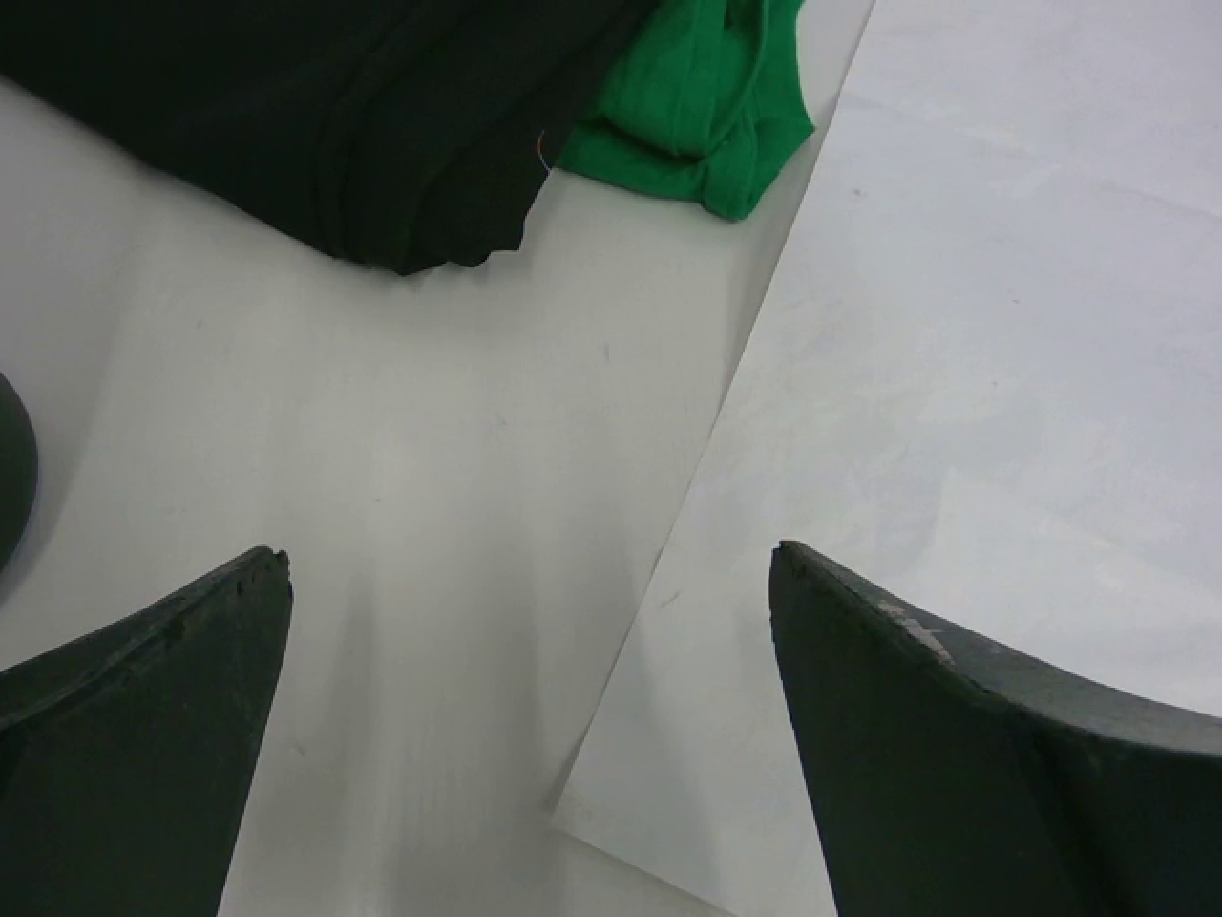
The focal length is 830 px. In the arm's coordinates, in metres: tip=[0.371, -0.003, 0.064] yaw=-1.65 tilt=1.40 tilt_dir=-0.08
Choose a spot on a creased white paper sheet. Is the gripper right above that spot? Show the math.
Creased white paper sheet: pixel (1028, 419)
Where the gripper would land: (526, 648)
Error right in the picture ≈ 0.138 m
Error up in the picture ≈ 0.063 m
Picture right, in the arm's axes = (cos(yaw), sin(yaw)) = (cos(-1.65), sin(-1.65)) = (-0.079, -0.997)
Picture up, in the arm's axes = (-sin(yaw), cos(yaw)) = (0.997, -0.079)
Move = error right × picture right + error up × picture up = 0.138 × (-0.079, -0.997) + 0.063 × (0.997, -0.079) = (0.052, -0.143) m
Target = tip + move = (0.371, -0.003) + (0.052, -0.143) = (0.423, -0.146) m
Distance to move = √(0.052² + (-0.143)²) = 0.152 m
Lined up (within 0.02 m)? 0.152 ≥ 0.02, so no
